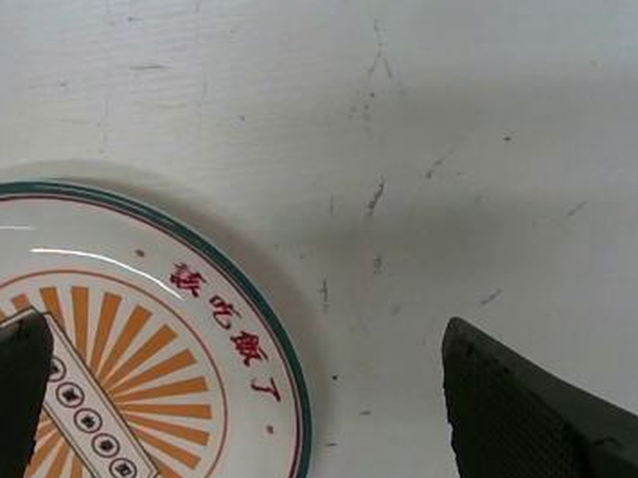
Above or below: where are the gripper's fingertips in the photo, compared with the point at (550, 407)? above
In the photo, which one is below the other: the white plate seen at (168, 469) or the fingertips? the white plate seen at (168, 469)
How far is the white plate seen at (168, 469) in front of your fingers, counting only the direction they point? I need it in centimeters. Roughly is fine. 4 cm
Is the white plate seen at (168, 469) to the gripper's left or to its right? left
